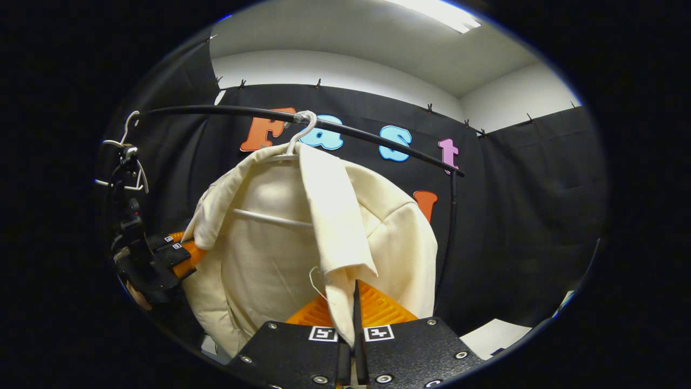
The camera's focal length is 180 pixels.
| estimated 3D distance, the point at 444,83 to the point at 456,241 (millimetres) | 2152 |
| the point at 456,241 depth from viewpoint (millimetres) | 907 |
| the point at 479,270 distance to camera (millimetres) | 865 |
